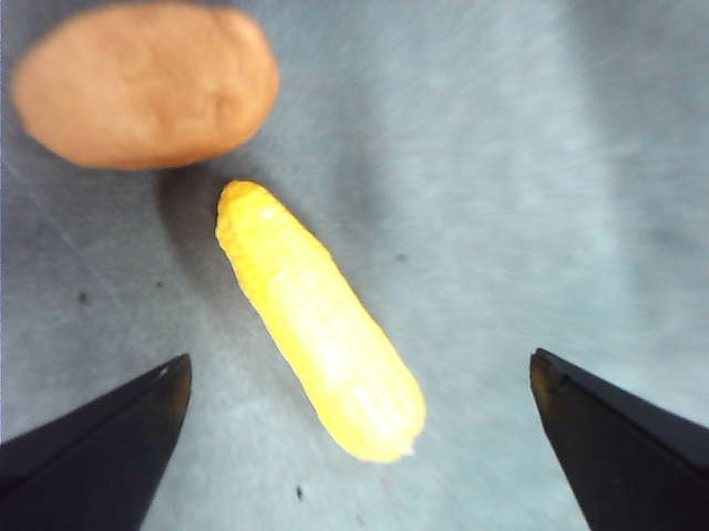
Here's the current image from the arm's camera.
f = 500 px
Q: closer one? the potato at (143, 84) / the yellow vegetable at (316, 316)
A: The potato, by the look of it.
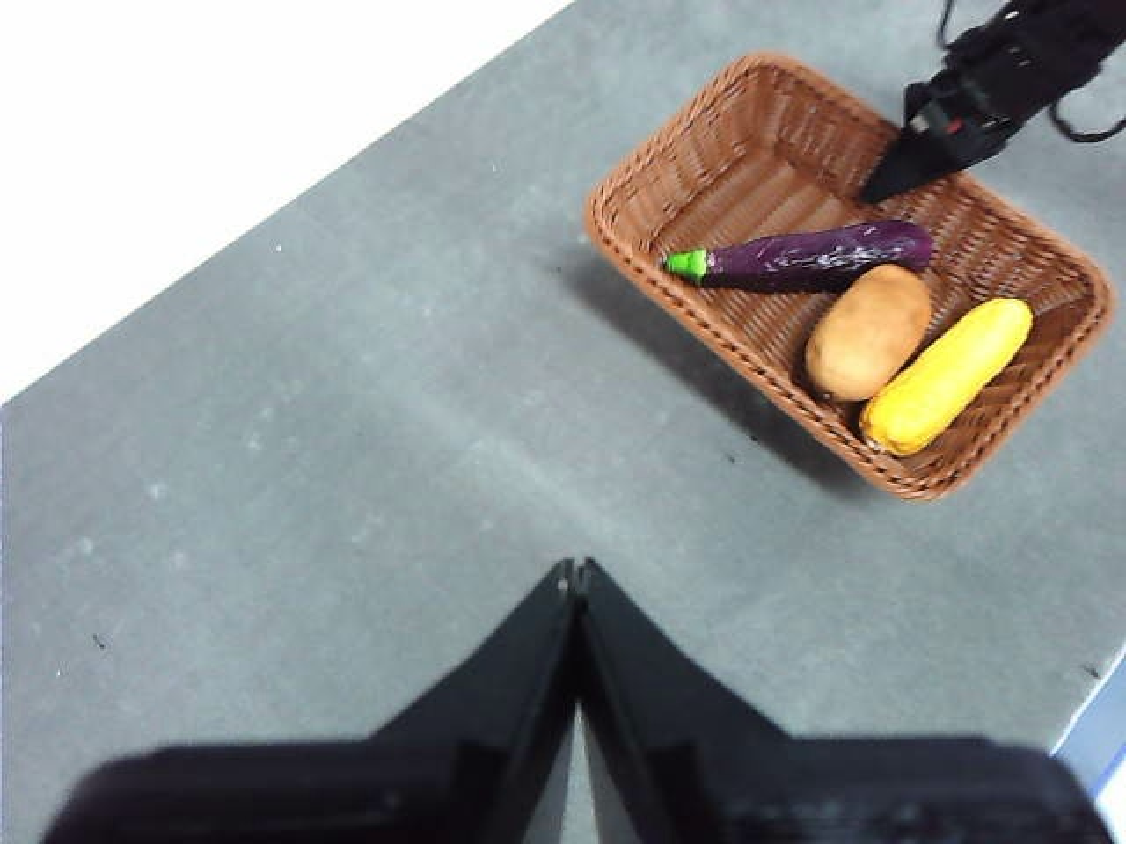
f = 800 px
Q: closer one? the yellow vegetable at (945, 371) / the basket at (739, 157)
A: The yellow vegetable, by the look of it.
